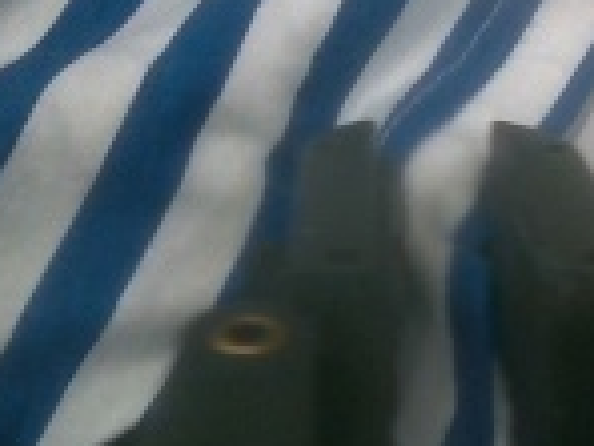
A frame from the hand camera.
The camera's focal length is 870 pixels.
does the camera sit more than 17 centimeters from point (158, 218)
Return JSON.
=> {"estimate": false}
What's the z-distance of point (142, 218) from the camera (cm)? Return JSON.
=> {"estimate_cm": 9.6}
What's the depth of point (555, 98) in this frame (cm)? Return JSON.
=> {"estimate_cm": 10.2}
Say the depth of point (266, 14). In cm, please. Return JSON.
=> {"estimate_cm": 10.6}
